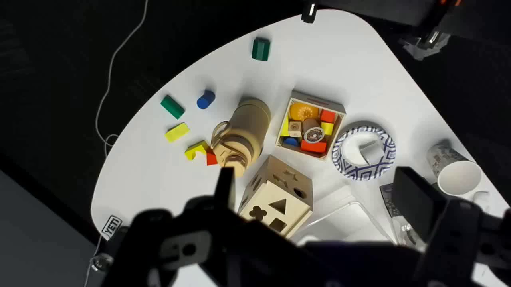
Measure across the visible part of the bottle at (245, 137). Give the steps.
True size: about 9.4 cm
Edge pixels: (228, 121), (261, 151)
Size in the image = sqrt((261 - 228)^2 + (151 - 121)^2) = 45 px
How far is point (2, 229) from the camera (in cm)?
185.5
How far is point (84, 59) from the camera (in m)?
1.650
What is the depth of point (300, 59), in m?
0.695
